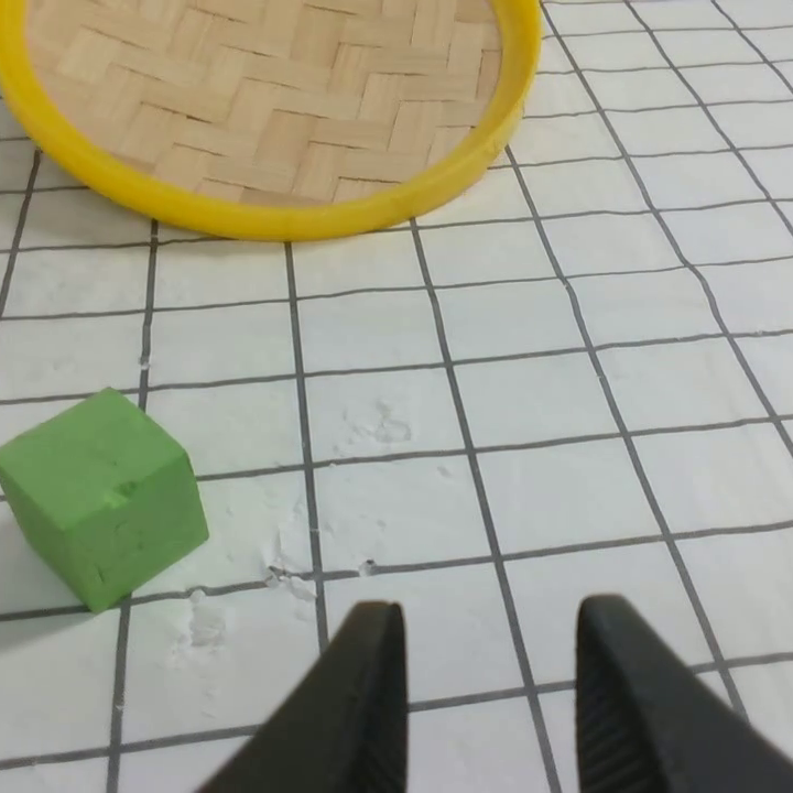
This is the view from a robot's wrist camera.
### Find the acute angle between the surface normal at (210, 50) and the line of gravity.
~23°

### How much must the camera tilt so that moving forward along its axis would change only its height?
~47°

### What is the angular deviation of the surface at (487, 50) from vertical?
~35°

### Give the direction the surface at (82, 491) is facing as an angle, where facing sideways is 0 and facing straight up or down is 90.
~86°

